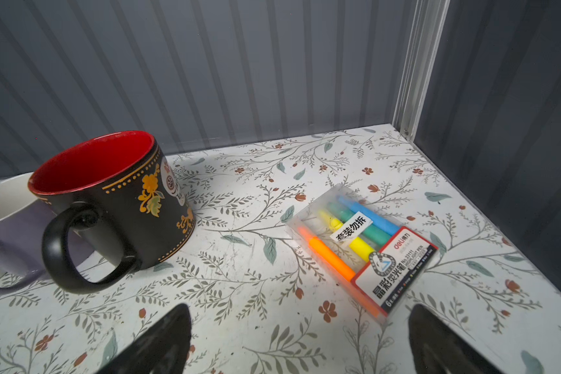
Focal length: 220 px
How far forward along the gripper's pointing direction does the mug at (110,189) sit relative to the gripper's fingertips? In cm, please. 11.2
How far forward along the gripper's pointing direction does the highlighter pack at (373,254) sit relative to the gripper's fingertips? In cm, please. 10.7
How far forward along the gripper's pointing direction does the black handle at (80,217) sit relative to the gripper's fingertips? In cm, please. 9.3
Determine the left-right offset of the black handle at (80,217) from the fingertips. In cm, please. left: 18.0
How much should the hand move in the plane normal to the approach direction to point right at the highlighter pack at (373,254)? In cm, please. right: 7.6, down: 6.5
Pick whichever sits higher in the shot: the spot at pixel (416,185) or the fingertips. The spot at pixel (416,185).
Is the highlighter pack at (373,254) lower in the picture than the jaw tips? No.
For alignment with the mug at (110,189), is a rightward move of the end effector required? No.
